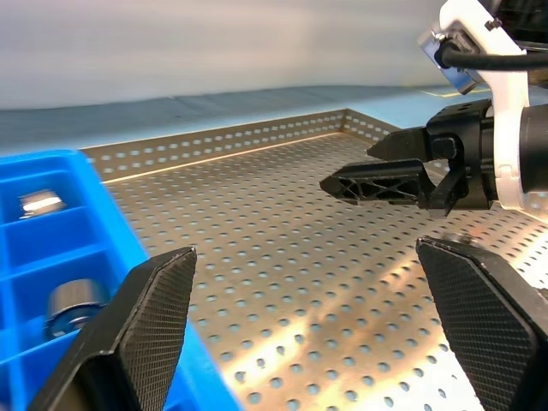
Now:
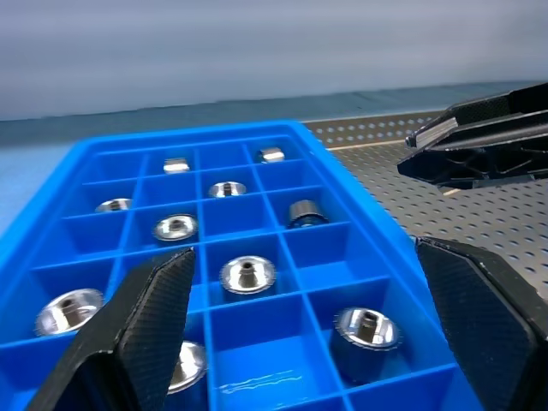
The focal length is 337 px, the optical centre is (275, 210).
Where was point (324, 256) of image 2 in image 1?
hidden
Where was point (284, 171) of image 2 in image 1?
[57, 227]
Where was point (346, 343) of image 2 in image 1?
out of view
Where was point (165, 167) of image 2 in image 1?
out of view
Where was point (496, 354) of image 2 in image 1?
on the gripper
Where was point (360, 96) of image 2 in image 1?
[180, 102]
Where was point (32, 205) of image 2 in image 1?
out of view
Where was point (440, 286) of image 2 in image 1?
on the gripper
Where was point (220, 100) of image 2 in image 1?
out of view
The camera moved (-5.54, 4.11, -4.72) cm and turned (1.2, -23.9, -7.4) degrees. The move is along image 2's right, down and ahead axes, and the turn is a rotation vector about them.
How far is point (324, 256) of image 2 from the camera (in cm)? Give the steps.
Match in image 1: hidden, so can't triangulate
Depth ≈ 24.1 cm
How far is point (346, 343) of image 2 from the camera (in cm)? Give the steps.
Match in image 1: out of view, so can't triangulate
Depth ≈ 16.4 cm
